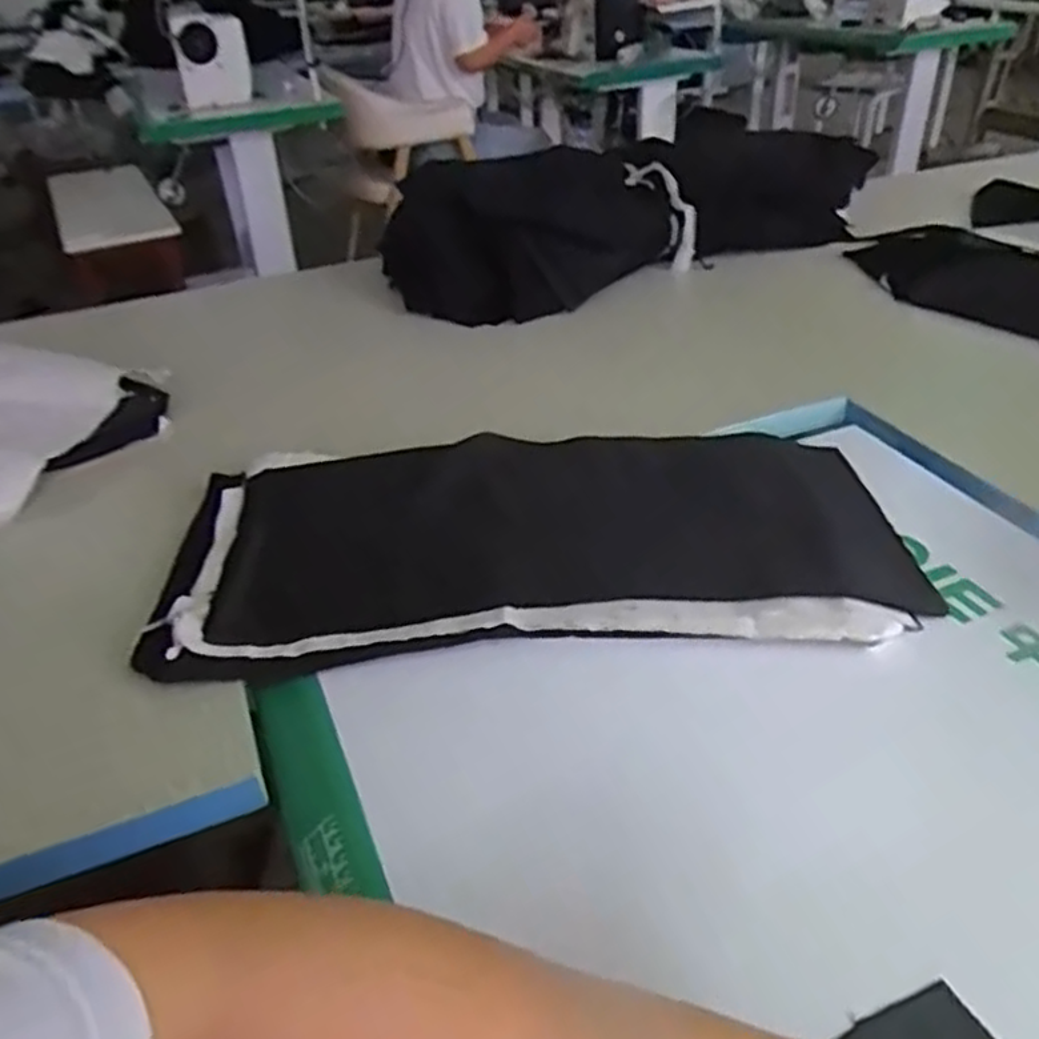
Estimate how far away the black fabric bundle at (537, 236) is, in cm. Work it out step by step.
Edge pixels: (381, 254), (695, 214)
True size ≈ 38.6 cm
Apparent size = √((695 - 381)² + (254 - 214)²) = 317 px
Focal length ≈ 860 px
Distance = focal length · true size / apparent size = 860 · 38.6 / 317 = 104.7 cm
